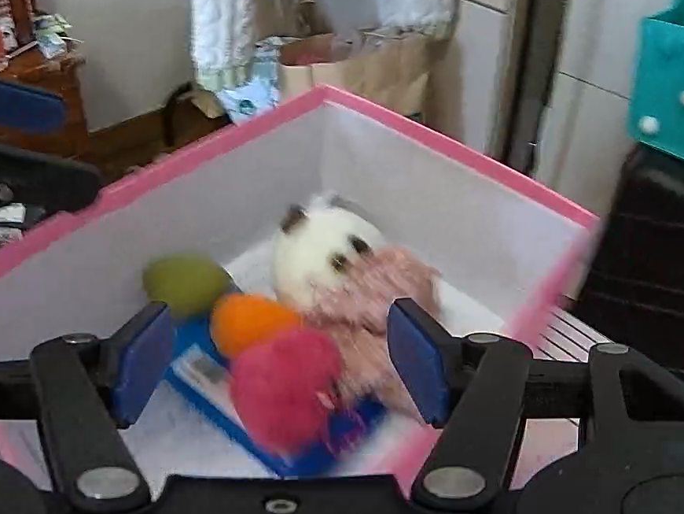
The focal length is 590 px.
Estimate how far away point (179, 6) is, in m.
1.566
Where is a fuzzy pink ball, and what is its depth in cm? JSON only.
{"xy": [286, 389], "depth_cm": 27.2}
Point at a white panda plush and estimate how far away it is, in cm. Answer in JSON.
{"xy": [325, 247], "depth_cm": 32.7}
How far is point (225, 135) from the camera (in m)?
0.349
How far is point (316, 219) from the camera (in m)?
0.338
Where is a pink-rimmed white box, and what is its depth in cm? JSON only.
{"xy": [443, 141], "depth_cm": 33.9}
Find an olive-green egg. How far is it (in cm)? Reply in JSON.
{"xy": [182, 284], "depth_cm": 34.2}
